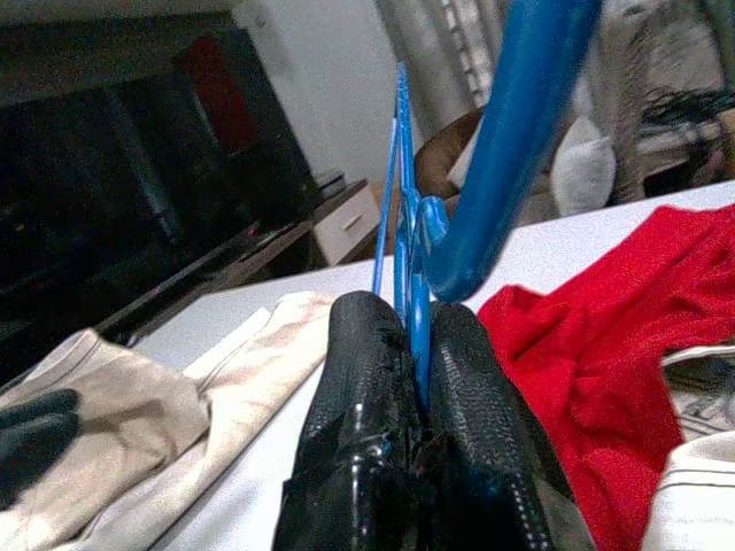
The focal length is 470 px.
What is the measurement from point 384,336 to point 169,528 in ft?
1.370

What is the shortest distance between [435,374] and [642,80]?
54.48 inches

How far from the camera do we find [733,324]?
0.272 metres

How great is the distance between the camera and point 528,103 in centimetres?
6.8

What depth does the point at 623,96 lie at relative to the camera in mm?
1191

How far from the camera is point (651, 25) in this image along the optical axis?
3.602ft

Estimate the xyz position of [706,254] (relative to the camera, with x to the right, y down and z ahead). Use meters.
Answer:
(0.282, -0.016, 0.384)

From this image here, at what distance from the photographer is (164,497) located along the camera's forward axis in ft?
1.322

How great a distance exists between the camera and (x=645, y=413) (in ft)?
0.871

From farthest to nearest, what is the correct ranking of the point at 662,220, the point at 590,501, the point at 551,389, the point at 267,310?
1. the point at 267,310
2. the point at 662,220
3. the point at 551,389
4. the point at 590,501

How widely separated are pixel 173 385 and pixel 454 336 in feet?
1.449

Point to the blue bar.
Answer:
[416, 287]

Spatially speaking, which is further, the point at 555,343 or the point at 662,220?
the point at 662,220

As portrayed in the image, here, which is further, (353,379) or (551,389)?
(551,389)

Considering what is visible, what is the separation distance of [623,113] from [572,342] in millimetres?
1082

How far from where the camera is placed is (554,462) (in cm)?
6.1

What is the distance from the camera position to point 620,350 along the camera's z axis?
353 millimetres

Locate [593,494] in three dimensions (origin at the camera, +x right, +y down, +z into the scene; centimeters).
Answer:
(11.5, 11.2, 23.5)
